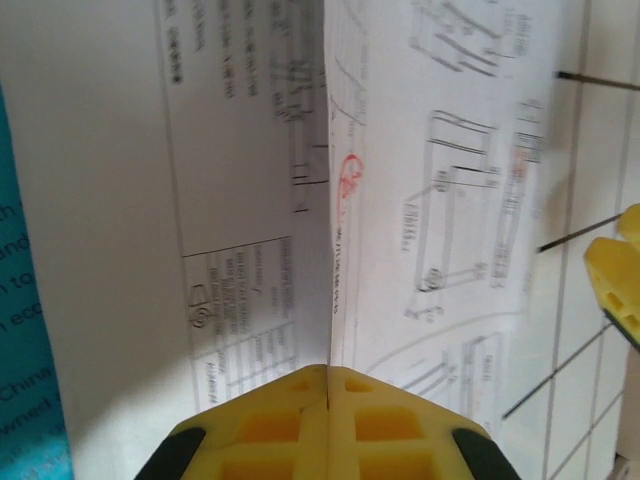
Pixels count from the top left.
What's the camera depth reading for the white sheet near (440, 180)?
(1) 4.6 centimetres
(2) 2.4 centimetres
(3) 16.4 centimetres
(4) 8.6 centimetres
Answer: 3
What's the camera depth reading for the point at (184, 403)?
(1) 6.8 centimetres
(2) 10.8 centimetres
Answer: 2
What's the camera depth reading for the point at (262, 138)?
(1) 5.6 centimetres
(2) 21.7 centimetres
(3) 42.7 centimetres
(4) 11.1 centimetres
Answer: 4
What's the camera depth reading for the point at (303, 160)?
(1) 5.8 centimetres
(2) 12.1 centimetres
(3) 25.4 centimetres
Answer: 2
What's the camera depth reading for the cyan sheet near (22, 330)?
(1) 5.3 centimetres
(2) 3.4 centimetres
(3) 8.2 centimetres
Answer: 3
